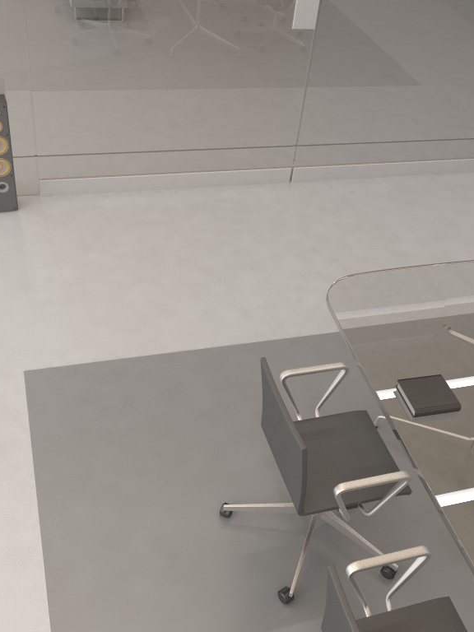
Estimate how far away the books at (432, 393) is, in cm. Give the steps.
Edges: (397, 381), (460, 408)
Actual size ≈ 24.6 cm
Size in pixels = √((460 - 397)² + (408 - 381)²) = 69 px
Focal length ≈ 730 px
Distance from the camera = focal length × actual size / size in pixels = 730 × 24.6 / 69 = 260.3 cm
